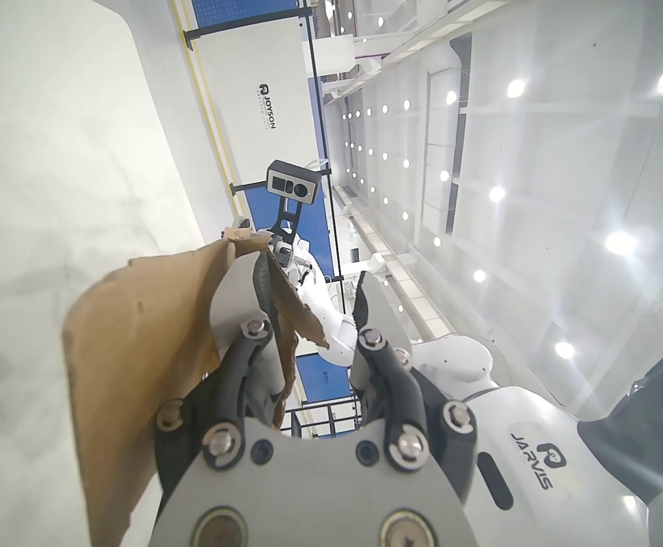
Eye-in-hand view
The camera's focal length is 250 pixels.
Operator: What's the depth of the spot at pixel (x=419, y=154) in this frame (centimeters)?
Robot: 571.3
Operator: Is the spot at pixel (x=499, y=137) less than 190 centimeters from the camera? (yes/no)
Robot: No.
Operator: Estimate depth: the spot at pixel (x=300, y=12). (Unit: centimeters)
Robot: 212.1
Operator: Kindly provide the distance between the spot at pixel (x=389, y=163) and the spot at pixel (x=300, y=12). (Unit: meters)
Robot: 5.318
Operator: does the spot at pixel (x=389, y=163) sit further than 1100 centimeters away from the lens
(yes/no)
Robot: No.
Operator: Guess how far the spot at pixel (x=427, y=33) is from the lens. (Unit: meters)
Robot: 4.131
